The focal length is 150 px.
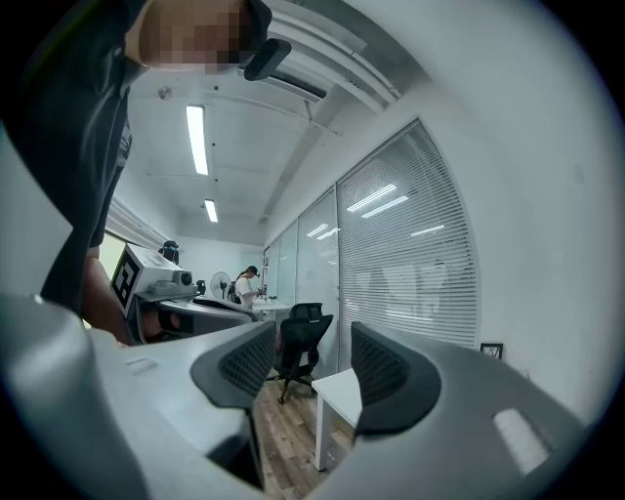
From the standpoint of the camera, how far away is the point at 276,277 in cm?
365.2

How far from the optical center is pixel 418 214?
85.4 cm

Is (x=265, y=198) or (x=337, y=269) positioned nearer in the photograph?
(x=337, y=269)

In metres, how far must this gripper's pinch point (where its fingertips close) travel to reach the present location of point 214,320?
0.092

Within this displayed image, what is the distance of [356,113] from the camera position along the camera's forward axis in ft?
4.676

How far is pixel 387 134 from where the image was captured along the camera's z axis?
1056mm

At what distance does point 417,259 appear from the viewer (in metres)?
0.837

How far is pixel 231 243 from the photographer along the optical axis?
4.827 meters

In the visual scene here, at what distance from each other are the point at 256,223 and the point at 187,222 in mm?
2513

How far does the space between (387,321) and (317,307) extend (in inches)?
25.30

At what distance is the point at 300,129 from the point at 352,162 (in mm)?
1347

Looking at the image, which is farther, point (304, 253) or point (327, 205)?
point (304, 253)

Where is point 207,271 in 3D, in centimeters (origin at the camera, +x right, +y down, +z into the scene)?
(-351.7, 76.5, 436.1)

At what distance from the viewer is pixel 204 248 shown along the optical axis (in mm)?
4416

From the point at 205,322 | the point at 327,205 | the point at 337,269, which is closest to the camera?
the point at 205,322

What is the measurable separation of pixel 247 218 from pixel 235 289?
3235 millimetres

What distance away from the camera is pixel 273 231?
4278 millimetres

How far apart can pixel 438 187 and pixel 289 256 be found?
263.4 cm

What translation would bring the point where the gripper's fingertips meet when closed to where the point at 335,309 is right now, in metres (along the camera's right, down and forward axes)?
(0.251, 0.576, 1.378)

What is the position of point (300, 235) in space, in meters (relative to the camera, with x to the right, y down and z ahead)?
(-0.208, -0.235, 2.576)

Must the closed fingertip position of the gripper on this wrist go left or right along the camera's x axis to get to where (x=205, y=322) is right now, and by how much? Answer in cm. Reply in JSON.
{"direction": "left", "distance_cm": 9.7}

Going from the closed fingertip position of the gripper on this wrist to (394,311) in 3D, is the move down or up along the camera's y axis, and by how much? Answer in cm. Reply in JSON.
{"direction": "down", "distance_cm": 38.5}

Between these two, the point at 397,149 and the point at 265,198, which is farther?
the point at 265,198

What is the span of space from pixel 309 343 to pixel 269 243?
3.824 meters

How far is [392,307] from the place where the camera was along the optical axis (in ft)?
3.115

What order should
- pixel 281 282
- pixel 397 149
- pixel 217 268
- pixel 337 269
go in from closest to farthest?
pixel 397 149, pixel 337 269, pixel 281 282, pixel 217 268

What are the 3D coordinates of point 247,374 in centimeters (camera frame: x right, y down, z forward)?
(-3.5, 6.8, 6.2)
